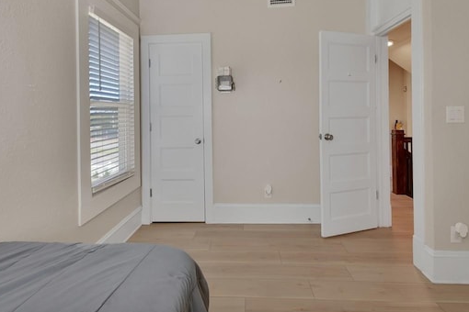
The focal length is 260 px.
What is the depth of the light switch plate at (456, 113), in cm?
186.4
